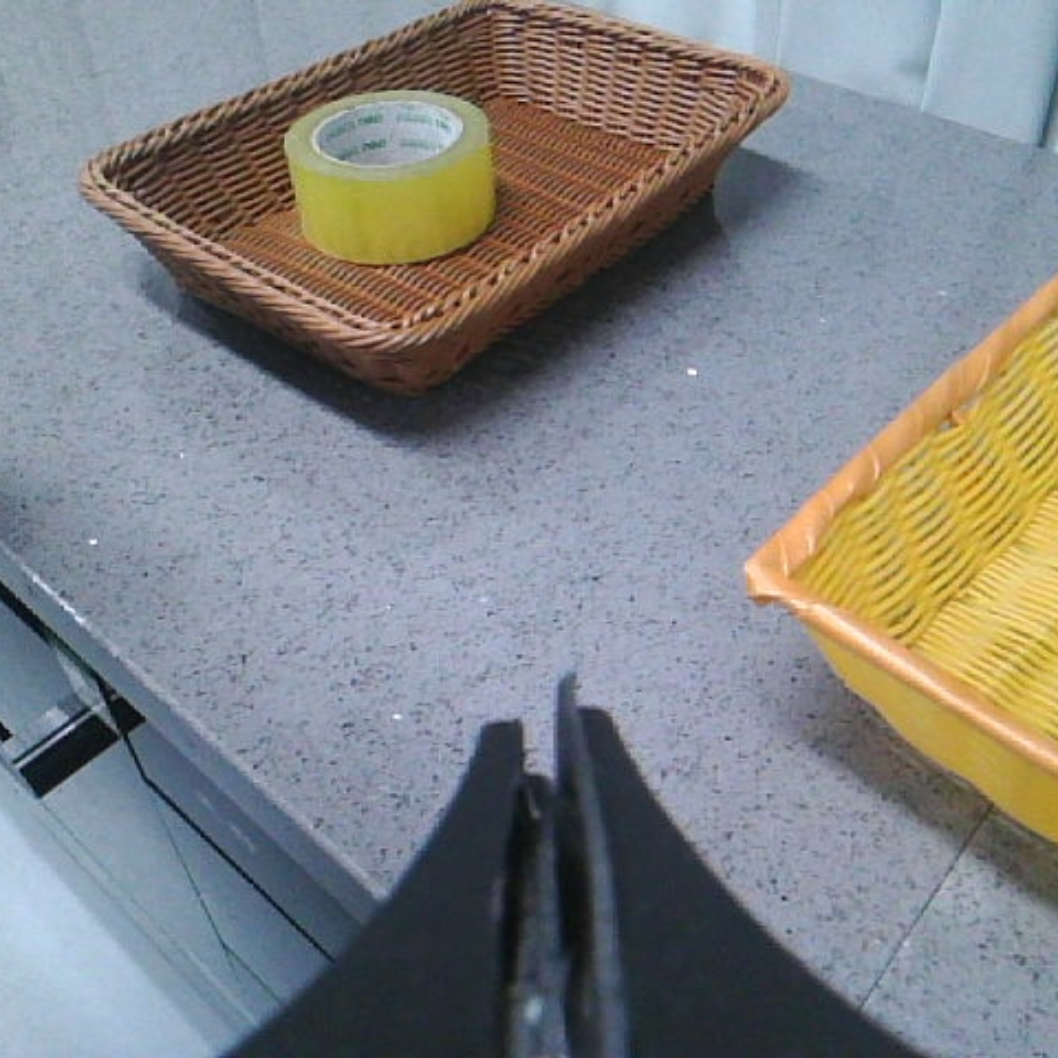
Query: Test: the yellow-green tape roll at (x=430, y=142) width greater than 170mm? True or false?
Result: False.
